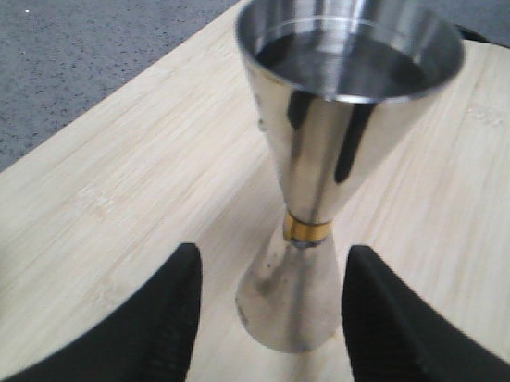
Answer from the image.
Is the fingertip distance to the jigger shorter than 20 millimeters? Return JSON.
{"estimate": false}

